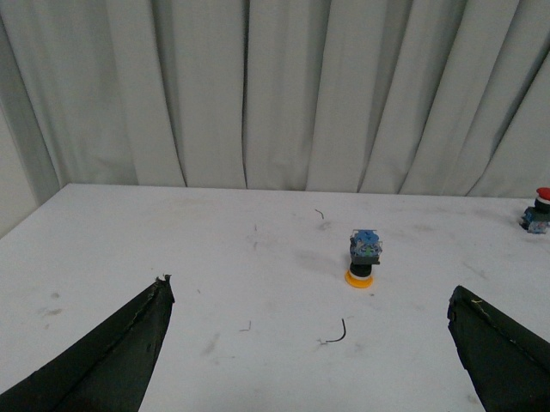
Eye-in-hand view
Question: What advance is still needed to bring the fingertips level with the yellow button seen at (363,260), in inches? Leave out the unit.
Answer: 10.8

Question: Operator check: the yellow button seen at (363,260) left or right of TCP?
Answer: right

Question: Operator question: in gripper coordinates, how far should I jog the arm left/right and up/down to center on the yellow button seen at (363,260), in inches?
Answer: 4.1 to the right / 8.2 down

